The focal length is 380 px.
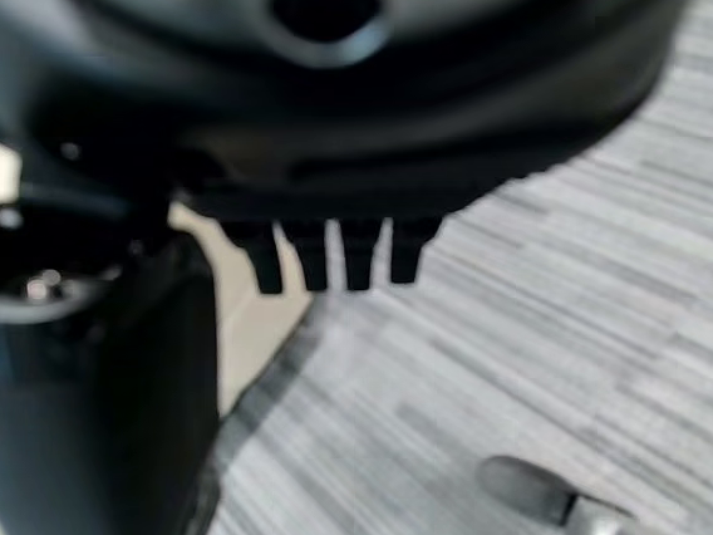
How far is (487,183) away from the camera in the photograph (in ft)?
0.25

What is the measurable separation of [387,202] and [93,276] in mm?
55

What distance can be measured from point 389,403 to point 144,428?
612 millimetres

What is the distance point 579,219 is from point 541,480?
414mm

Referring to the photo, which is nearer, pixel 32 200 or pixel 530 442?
pixel 32 200

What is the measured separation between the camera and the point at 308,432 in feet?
2.22

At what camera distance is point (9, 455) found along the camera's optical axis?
0.06 metres

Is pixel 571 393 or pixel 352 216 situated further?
pixel 571 393

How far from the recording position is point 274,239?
12.0 cm

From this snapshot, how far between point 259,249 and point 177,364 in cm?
5.3

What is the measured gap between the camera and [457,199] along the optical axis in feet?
0.27

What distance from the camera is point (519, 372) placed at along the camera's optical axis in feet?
1.92

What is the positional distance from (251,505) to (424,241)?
73.1cm

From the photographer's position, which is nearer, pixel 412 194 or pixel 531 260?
pixel 412 194

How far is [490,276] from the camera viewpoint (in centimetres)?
65.8

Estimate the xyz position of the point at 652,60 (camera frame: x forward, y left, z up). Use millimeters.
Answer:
(62, -47, 33)

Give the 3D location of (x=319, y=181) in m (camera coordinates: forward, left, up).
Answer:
(0.067, 0.007, 0.015)

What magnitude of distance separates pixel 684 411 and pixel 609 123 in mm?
628

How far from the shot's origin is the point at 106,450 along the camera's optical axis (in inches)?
2.56

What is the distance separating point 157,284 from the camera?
67mm

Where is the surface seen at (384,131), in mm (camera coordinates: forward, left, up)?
(60, -4, 21)
